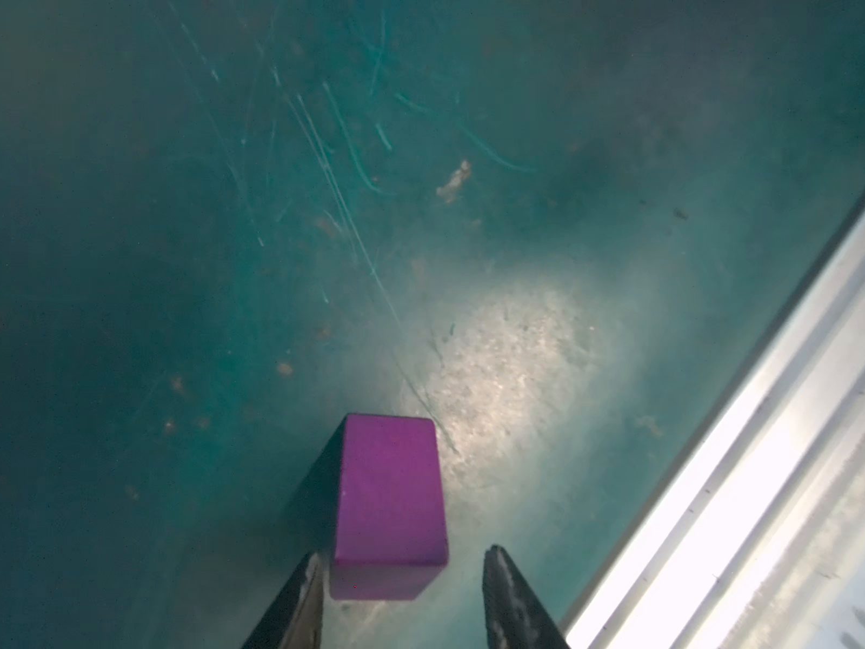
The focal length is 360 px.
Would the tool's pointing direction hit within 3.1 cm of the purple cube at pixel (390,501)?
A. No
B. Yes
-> B
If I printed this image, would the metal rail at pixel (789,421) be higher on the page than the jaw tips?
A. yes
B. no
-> A
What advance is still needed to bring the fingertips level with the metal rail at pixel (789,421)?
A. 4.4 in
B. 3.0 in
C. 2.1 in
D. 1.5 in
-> C
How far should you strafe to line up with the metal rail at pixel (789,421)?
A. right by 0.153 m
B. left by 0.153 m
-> A
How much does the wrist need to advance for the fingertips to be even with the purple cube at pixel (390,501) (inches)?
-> 0.3 in
